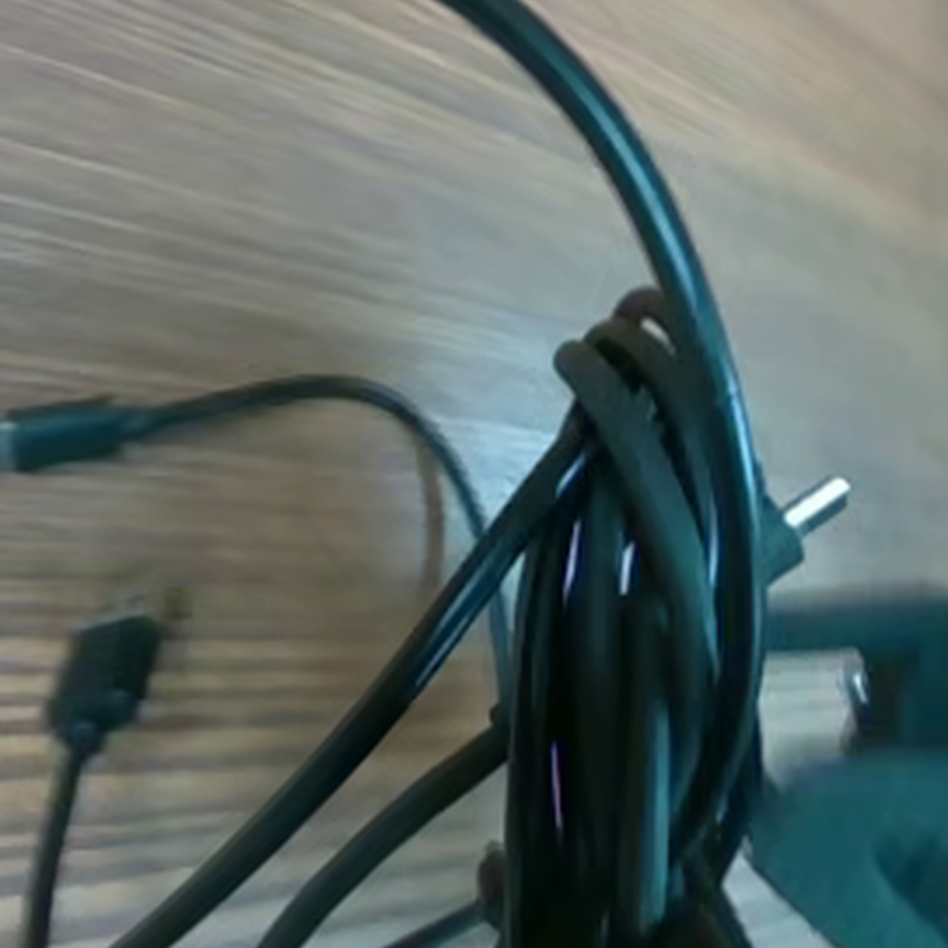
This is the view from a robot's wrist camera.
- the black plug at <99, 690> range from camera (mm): 189
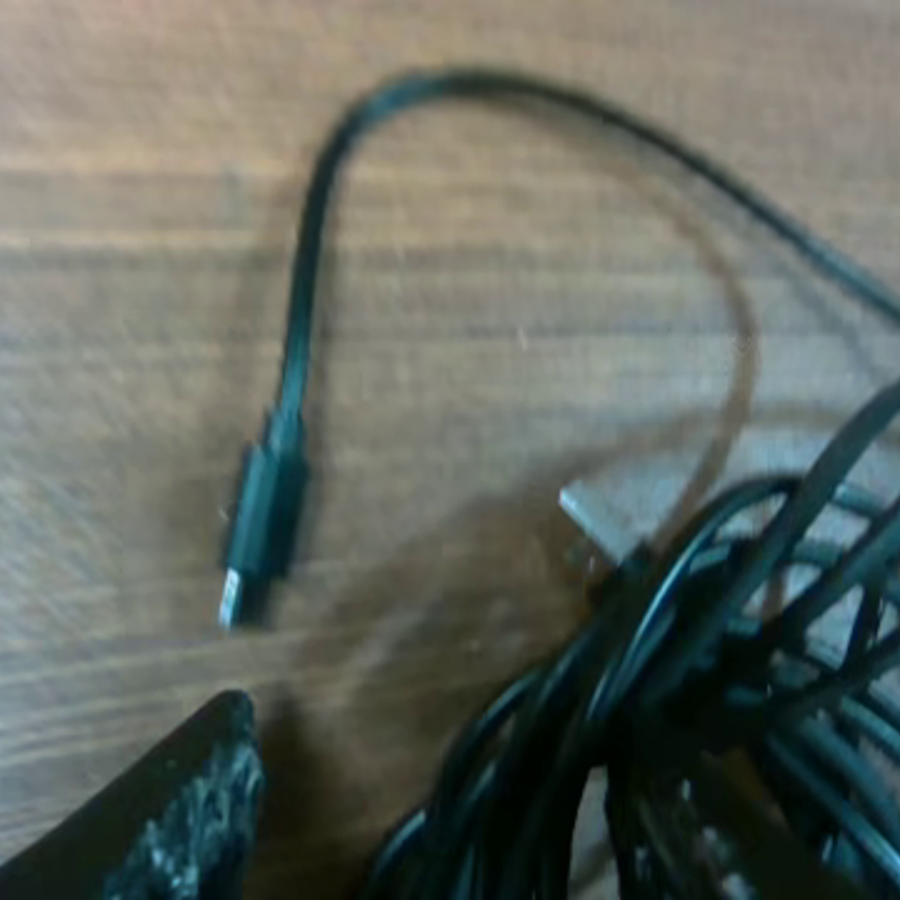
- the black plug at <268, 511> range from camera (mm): 107
